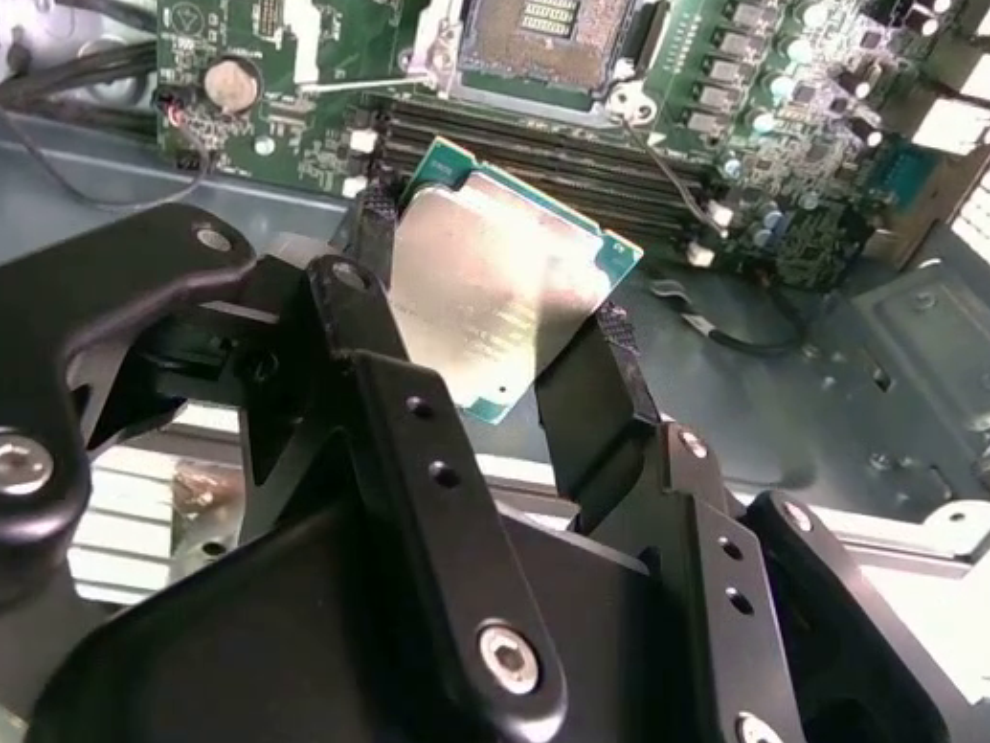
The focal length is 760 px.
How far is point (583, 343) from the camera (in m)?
0.150
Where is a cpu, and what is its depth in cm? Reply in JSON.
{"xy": [517, 255], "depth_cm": 14.2}
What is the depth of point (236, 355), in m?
0.106
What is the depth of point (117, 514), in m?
0.483
